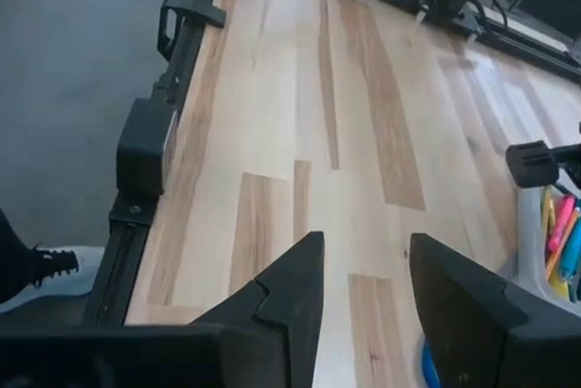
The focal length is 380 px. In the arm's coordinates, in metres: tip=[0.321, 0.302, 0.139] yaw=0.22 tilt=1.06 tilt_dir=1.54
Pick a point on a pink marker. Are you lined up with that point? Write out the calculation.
Pink marker: pixel (568, 201)
Spot straight below the gripper: (241, 361)
Error right in the picture ≈ 0.359 m
Error up in the picture ≈ 0.203 m
Picture right, in the arm's axes = (cos(yaw), sin(yaw)) = (cos(0.22), sin(0.22)) = (0.976, 0.218)
Picture up, in the arm's axes = (-sin(yaw), cos(yaw)) = (-0.218, 0.976)
Move = error right · picture right + error up · picture up = 0.359 · (0.976, 0.218) + 0.203 · (-0.218, 0.976) = (0.306, 0.276) m
New position = tip + move = (0.321, 0.302) + (0.306, 0.276) = (0.627, 0.578) m
Distance to move = √(0.306² + 0.276²) = 0.412 m
Lined up (within 0.02 m)? 0.412 ≥ 0.02, so no
